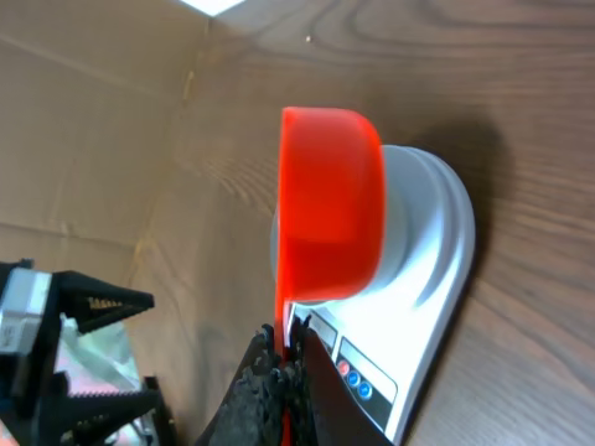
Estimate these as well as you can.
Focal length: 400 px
[request] Is the camera closer to the spot at 222,307 than to the spot at 500,214?
[reply] no
[request] Check which of the spot at 255,89 and the spot at 550,300 is farther from the camera.
[reply] spot at 255,89
[request] What's the z-distance of the spot at 203,423 from the camera? I need it in cm. Number only.
[reply] 54.2
[request] Guess how far the spot at 208,315 is from the lens. I need it in cm. Number only.
[reply] 60.4
[request] What is the direct line distance between the spot at 203,423 and the spot at 550,300? I need it in cm. Number only.
[reply] 46.8
